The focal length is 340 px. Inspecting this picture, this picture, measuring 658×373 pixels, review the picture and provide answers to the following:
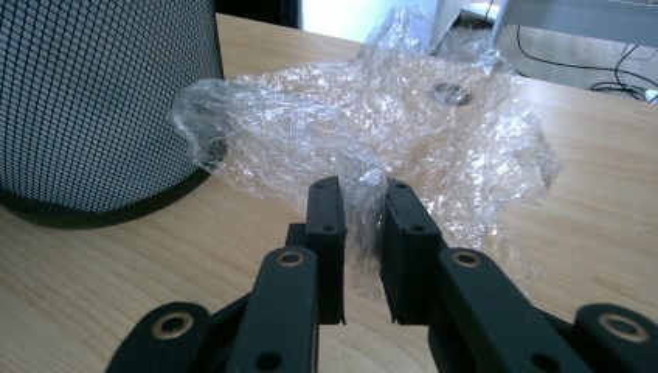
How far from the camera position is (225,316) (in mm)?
62

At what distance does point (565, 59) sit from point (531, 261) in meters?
2.057

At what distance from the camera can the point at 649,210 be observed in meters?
0.251

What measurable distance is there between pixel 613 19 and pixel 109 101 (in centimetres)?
183.9

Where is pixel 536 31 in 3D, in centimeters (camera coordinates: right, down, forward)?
(126.4, -93.8, 203.7)

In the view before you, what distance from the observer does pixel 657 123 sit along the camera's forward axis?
33.2 centimetres

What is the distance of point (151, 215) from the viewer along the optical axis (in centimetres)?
24.8

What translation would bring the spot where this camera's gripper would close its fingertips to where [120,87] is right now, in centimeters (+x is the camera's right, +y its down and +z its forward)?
(-13.0, -6.4, 8.2)

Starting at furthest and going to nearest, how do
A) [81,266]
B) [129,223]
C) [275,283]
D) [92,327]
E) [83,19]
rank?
[129,223]
[81,266]
[92,327]
[83,19]
[275,283]

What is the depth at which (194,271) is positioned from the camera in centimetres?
21.5

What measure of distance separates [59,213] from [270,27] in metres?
0.400

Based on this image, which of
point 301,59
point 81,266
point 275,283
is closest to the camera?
point 275,283

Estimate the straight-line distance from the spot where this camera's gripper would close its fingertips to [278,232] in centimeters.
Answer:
13.4

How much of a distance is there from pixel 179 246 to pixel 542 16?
5.750ft

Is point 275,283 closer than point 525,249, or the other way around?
point 275,283

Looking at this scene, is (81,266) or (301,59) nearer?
(81,266)

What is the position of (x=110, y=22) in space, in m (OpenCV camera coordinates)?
(-0.113, -0.085, 0.174)

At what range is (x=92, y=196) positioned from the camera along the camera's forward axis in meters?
0.225

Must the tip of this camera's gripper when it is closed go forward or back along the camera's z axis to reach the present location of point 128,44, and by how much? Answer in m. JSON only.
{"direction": "forward", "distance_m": 0.073}

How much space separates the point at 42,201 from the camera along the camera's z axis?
0.224 metres

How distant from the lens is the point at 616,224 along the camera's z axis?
24.1 centimetres

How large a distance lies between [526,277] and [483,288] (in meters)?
0.182

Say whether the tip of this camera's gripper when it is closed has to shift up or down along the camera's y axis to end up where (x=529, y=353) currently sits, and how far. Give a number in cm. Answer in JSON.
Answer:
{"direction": "down", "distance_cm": 1.7}

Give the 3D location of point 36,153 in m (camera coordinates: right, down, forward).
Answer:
(-0.170, -0.019, 0.195)

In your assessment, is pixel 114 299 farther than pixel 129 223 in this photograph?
No

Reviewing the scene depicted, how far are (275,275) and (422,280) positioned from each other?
35 millimetres

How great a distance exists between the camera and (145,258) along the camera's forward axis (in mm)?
222
